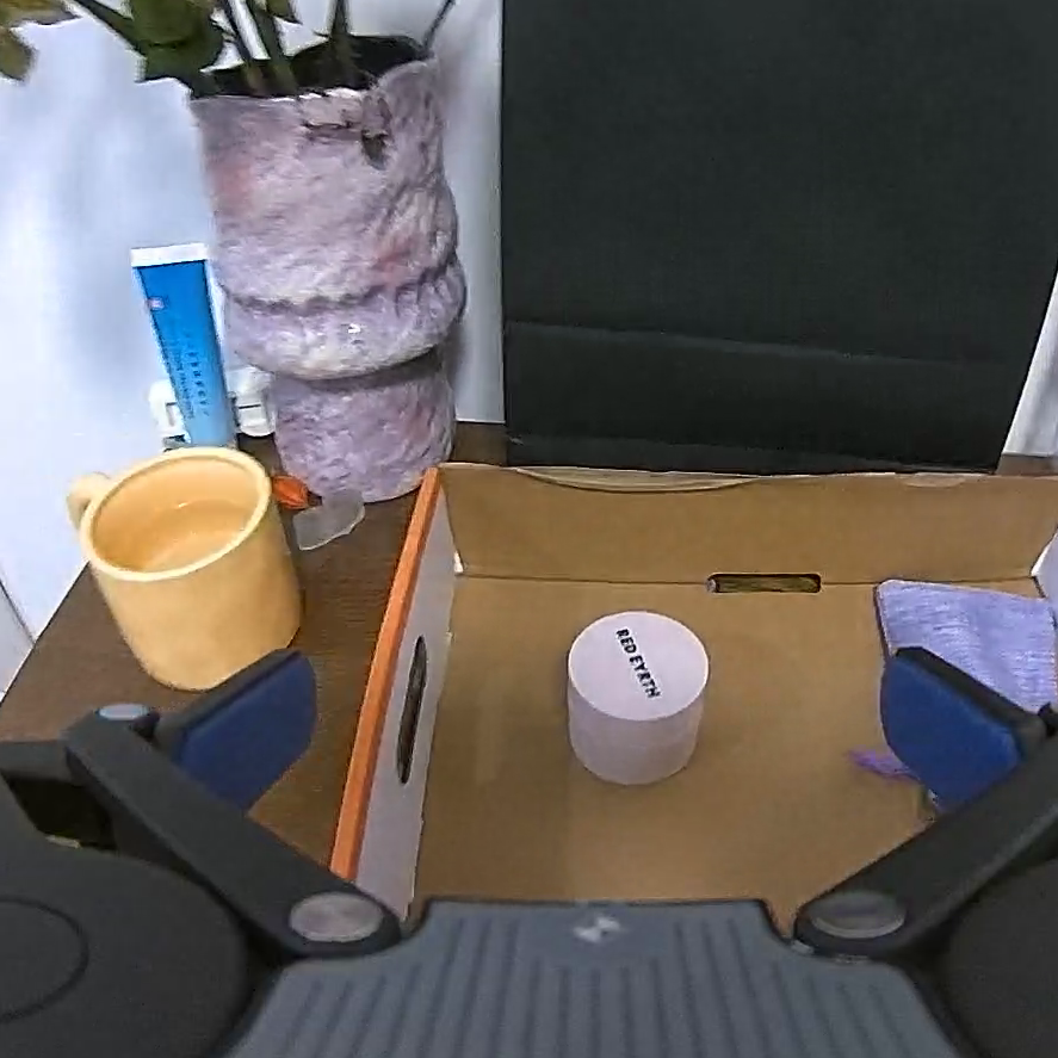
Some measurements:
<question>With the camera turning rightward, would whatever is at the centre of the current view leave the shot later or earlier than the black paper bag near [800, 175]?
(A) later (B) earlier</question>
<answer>(B) earlier</answer>
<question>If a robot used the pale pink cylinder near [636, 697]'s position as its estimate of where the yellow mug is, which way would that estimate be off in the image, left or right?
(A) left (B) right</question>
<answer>(B) right</answer>
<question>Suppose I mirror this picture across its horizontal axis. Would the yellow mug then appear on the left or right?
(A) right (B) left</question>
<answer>(B) left</answer>
